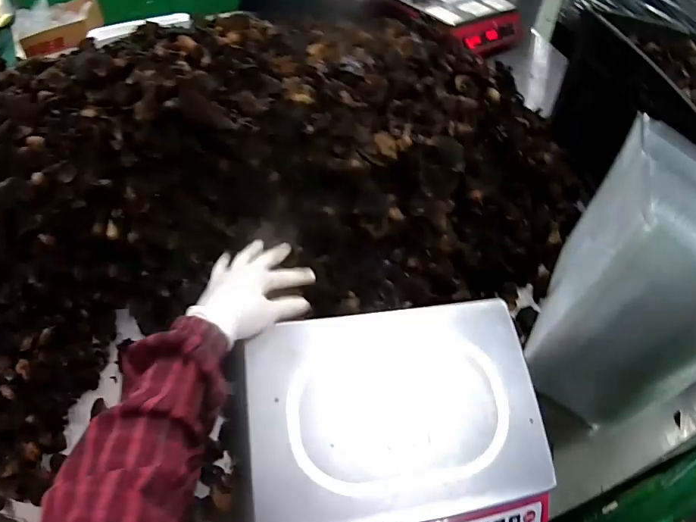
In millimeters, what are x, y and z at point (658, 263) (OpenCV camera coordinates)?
(294, -1, 366)

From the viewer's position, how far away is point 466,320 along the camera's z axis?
0.50 meters

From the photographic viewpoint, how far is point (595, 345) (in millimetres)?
445

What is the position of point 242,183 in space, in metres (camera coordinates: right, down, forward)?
(-0.133, -0.100, 0.577)

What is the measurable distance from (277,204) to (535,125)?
1.625 feet

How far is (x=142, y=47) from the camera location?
557mm

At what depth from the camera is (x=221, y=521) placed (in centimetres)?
43.9

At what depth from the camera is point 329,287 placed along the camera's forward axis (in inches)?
22.50

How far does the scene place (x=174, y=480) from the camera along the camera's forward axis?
307mm

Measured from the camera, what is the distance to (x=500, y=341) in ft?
1.59

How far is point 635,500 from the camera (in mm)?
494

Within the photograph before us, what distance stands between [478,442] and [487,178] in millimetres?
380

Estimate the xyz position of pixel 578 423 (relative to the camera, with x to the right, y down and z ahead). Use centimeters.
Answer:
(31.7, 21.0, 54.4)

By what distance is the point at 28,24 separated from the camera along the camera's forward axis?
165.0cm
